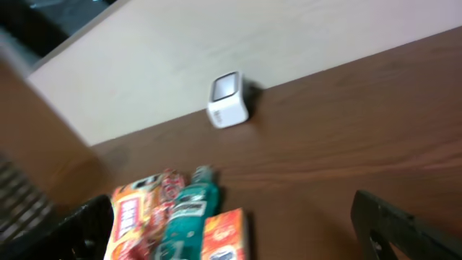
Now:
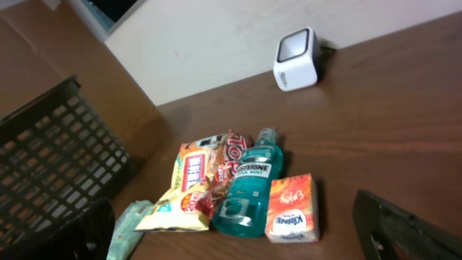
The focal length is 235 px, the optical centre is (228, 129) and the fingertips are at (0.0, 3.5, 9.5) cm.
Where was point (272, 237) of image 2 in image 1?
out of view
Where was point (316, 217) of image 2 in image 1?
[247, 250]
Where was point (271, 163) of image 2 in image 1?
[206, 200]
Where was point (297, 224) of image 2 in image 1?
[230, 259]
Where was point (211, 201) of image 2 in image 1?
[146, 248]
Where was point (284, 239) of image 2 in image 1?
out of view
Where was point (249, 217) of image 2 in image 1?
[184, 258]
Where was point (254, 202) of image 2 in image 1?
[189, 243]
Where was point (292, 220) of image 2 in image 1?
[225, 257]
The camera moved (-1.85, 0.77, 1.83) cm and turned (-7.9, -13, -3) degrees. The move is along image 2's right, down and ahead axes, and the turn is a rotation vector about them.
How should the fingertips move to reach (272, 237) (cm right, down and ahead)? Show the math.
In image 1: out of view, so can't triangulate
Depth by eye ~ 24.9 cm
Right of the camera ~ 4.6 cm
Down from the camera ~ 11.6 cm
Offset = (right, down, depth) - fingertips = (4.6, 11.6, 24.9) - (0.0, 3.5, 9.5) = (4.6, 8.1, 15.4) cm
Would the fingertips close on that exact spot? no
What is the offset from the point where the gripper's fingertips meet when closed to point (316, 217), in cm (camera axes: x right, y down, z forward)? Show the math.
In image 1: (247, 250)
Lens distortion: small
Corrected for the turn = (247, 250) rotated by (7.9, 13, 3) degrees = (294, 218)
Shift in x = 294 - 316 = -22 px
Pixels from centre = 294 - 228 = 66 px
Depth = (focal length * move right - pixels from centre * move ahead) / shift = (235 * (-1.85) - 66 * 1.83) / (-22) = (-434.75 - 120.78) / (-22) = -555.53 / (-22) = 25.3 cm
Right of the camera = (x - centre x) * depth / focal length = (316 - 228) * 25.3 / 235 = 9.5 cm
Down from the camera = (y - centre y) * depth / focal length = (217 - 129) * 25.3 / 235 = 9.5 cm
Offset = (right, down, depth) - fingertips = (9.5, 9.5, 25.3) - (0.0, 3.5, 9.5) = (9.5, 6.0, 15.8) cm
Would the fingertips close on that exact spot? no
